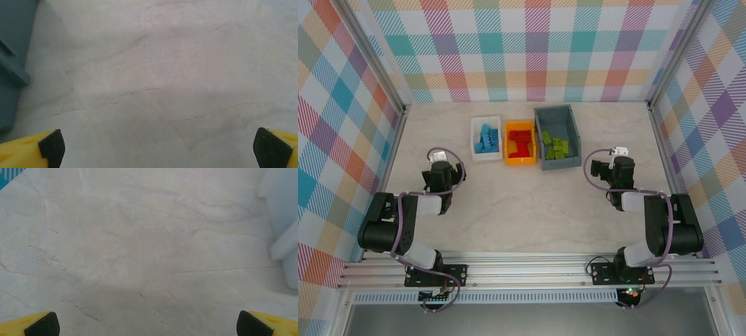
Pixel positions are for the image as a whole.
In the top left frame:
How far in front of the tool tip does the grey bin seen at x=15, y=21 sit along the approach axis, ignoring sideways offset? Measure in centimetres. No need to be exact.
12 centimetres.
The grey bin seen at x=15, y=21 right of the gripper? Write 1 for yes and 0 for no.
0
